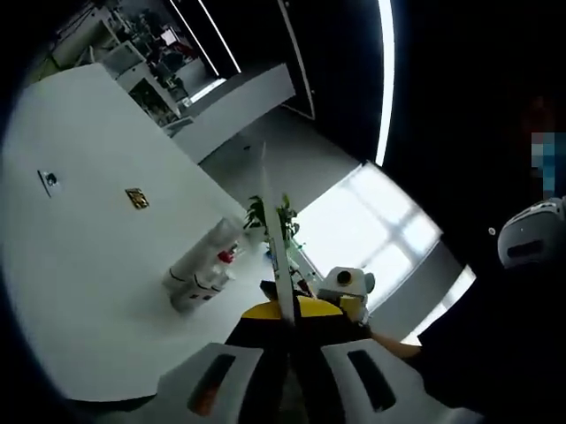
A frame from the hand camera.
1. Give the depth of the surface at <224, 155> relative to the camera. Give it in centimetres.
365.4 cm.
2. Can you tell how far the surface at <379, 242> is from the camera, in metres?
2.378 m.
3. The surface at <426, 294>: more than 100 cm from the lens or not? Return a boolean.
True
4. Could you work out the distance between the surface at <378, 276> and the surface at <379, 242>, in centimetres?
48.6 cm.
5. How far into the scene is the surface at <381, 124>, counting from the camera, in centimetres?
184.8 cm.
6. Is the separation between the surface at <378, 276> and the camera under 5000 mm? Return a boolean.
True
